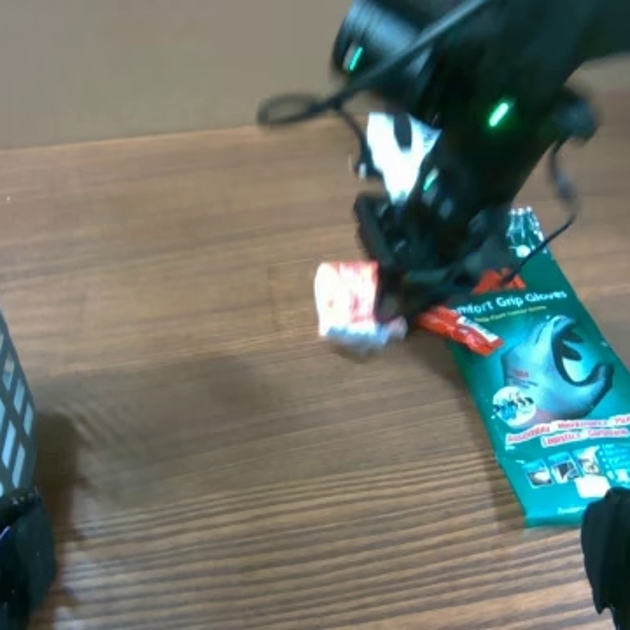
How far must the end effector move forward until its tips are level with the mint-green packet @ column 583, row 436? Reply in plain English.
The gripper's remaining advance to be level with the mint-green packet @ column 583, row 436 is 0.242 meters.

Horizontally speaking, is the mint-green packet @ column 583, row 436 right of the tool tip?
yes

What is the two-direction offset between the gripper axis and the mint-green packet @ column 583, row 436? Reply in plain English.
The in-plane displacement from the gripper axis to the mint-green packet @ column 583, row 436 amounts to 0.175 meters to the right and 0.172 meters down.

